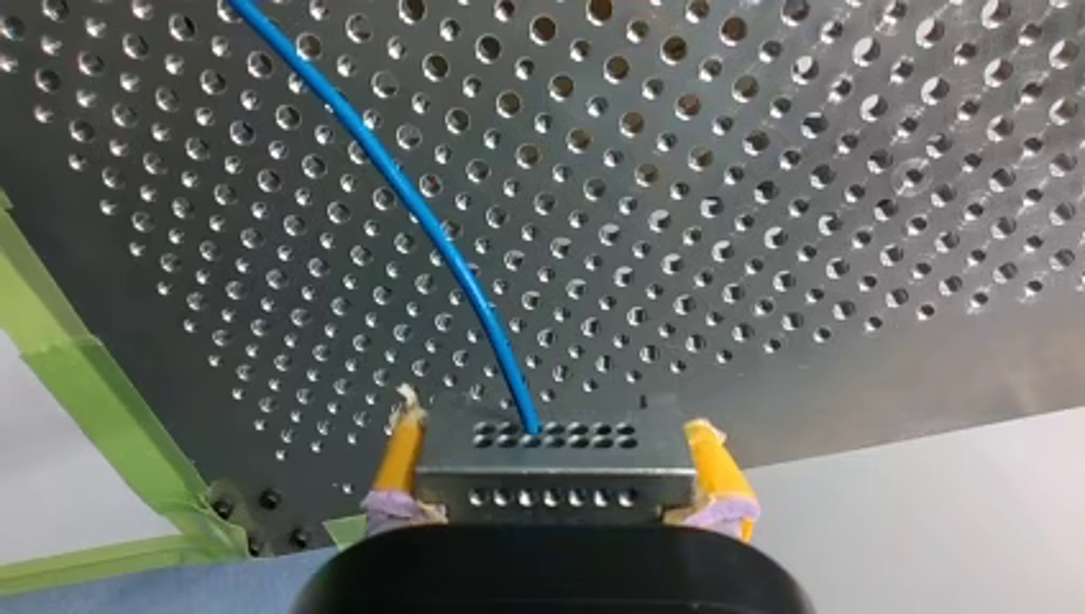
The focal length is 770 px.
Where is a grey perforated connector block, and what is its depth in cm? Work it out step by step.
Pixel: (589, 472)
Edges: (424, 457), (692, 473)
Size in the image = sqrt((692 - 424)**2 + (473 - 457)**2) = 268 px
Actual size ~ 3.9 cm
Distance = focal length * actual size / size in the image = 770 * 3.9 / 268 = 11.2 cm
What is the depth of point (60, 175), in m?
0.307
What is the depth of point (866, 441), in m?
0.350
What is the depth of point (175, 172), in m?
0.302
